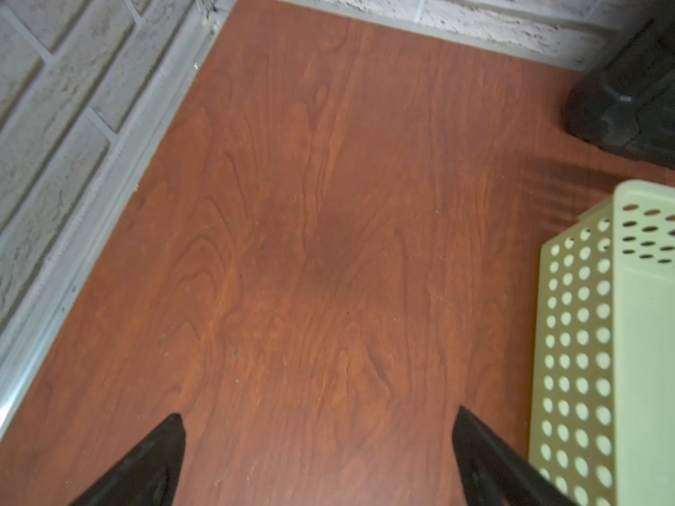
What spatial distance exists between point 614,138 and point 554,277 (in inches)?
5.81

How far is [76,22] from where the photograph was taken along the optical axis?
26.0cm

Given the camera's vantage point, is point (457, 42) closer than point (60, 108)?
No

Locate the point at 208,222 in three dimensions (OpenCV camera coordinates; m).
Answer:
(-0.130, -0.028, 0.277)

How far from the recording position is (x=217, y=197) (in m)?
0.28

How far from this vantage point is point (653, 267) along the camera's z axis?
0.889ft

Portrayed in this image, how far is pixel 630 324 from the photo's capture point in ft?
0.86

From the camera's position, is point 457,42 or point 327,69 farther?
point 457,42

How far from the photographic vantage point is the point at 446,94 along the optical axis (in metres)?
0.34

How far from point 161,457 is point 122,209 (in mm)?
304

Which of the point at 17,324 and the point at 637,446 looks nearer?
the point at 637,446

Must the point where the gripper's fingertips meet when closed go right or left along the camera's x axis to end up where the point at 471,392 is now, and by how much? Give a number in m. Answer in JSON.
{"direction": "right", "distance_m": 0.115}

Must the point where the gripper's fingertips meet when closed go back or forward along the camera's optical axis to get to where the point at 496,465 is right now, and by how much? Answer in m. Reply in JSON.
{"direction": "back", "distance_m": 0.022}

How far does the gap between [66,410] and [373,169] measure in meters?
0.34

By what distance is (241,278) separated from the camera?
0.857ft

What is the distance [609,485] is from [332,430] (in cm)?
17.3

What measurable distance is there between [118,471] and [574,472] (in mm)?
263

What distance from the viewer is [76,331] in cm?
24.1

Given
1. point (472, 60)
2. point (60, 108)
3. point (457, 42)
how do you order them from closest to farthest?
point (60, 108)
point (472, 60)
point (457, 42)

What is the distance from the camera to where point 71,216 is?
301mm

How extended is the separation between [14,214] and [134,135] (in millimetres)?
148

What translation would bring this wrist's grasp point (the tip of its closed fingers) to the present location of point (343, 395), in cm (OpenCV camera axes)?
(0.9, 6.0, 14.1)

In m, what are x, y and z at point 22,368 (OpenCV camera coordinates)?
(-0.301, 0.104, 0.253)

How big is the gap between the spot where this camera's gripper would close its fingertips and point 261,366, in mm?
162

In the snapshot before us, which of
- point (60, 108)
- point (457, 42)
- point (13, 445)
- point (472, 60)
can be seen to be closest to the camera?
point (13, 445)

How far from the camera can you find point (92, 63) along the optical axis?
0.28 m

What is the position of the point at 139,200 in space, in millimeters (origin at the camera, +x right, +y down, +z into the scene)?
(-205, -50, 281)
